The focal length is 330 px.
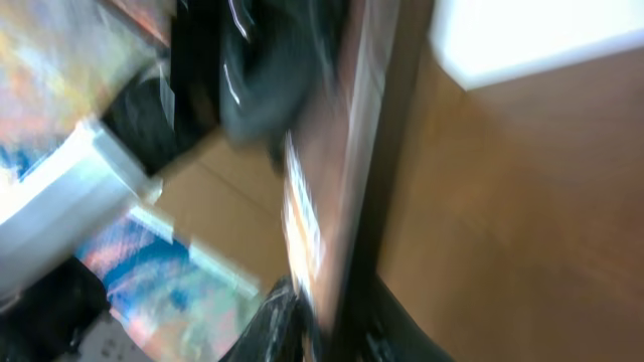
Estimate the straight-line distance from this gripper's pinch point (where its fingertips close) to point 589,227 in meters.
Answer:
0.390

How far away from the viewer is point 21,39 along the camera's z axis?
776 millimetres

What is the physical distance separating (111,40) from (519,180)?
94.1 cm

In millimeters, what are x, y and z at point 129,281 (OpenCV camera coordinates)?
(-516, 278, 881)

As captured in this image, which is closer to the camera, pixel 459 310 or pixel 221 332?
pixel 459 310

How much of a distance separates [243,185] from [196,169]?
0.127 metres

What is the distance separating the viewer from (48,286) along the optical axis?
305mm

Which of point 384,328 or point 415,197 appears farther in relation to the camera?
point 415,197

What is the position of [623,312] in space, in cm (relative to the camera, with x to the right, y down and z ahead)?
(26.2, 11.5, 27.9)

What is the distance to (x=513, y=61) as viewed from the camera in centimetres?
71.6

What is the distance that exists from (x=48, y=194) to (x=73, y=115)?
71.7 cm

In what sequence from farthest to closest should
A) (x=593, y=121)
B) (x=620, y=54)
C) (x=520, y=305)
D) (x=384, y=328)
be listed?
(x=620, y=54)
(x=593, y=121)
(x=520, y=305)
(x=384, y=328)

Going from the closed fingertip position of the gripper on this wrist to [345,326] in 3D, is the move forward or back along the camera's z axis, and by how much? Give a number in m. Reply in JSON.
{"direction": "back", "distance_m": 0.018}

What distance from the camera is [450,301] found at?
448mm

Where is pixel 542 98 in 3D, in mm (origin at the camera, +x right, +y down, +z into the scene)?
(399, -145, 577)

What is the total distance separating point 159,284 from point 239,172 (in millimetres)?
382

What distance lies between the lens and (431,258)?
54.5 centimetres

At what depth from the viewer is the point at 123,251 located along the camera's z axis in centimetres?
86.8

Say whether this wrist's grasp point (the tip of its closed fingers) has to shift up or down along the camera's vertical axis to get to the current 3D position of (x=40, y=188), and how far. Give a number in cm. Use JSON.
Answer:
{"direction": "up", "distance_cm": 2.8}

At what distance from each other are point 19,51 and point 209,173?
526mm

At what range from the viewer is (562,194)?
406mm

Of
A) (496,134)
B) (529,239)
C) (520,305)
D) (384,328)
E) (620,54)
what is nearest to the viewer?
(384,328)

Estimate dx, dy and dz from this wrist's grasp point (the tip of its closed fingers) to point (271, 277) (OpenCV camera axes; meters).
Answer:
(-0.135, 0.242, 0.828)

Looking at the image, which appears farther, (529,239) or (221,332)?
(221,332)

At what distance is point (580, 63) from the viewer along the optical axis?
55.1cm

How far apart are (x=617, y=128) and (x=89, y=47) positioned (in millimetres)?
1052

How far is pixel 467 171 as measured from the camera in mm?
626
